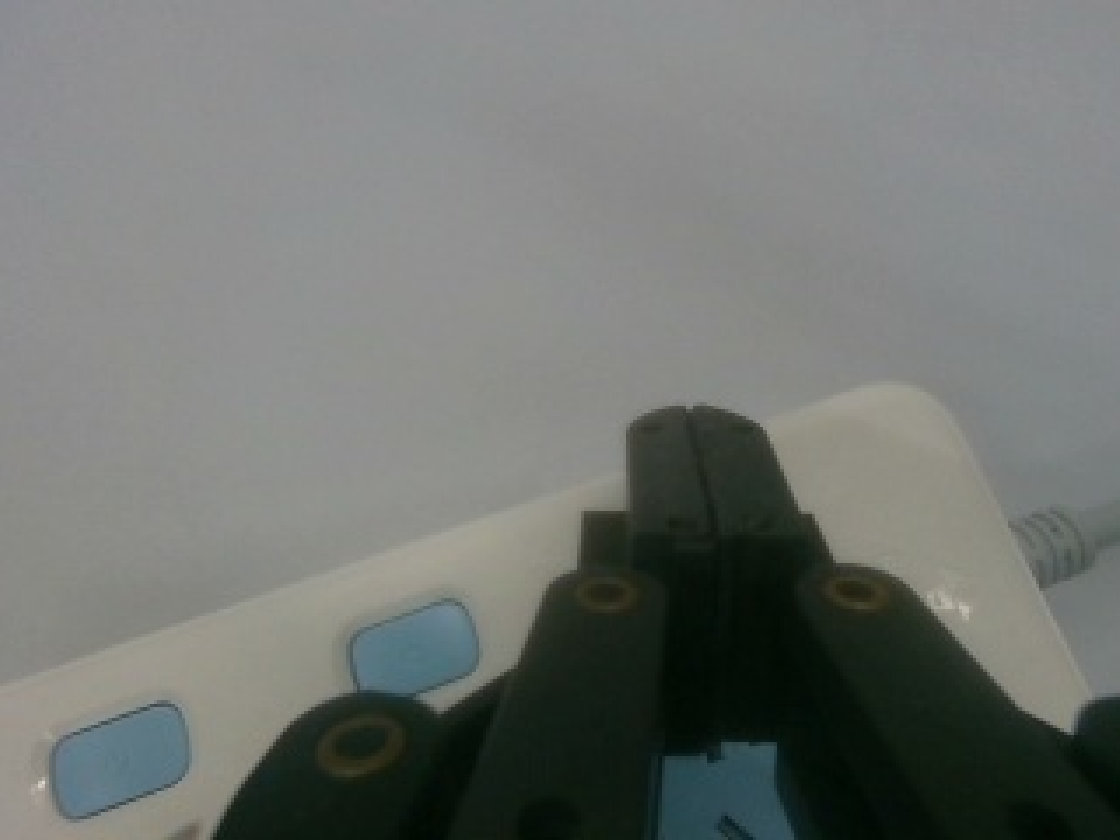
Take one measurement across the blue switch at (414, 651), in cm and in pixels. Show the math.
Physical size ≈ 1.9 cm
Endpoints: (351, 673), (474, 632)
Apparent size = sqrt((474 - 351)^2 + (673 - 632)^2) = 130 px
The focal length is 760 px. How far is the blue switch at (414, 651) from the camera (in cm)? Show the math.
Depth = focal length * physical size / apparent size = 760 * 1.9 / 130 = 11.1 cm
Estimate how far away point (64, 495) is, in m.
0.146
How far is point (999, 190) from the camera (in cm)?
17.6
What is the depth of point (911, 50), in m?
0.187
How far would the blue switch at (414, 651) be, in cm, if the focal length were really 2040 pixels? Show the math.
Depth = focal length * physical size / apparent size = 2040 * 1.9 / 130 = 29.8 cm
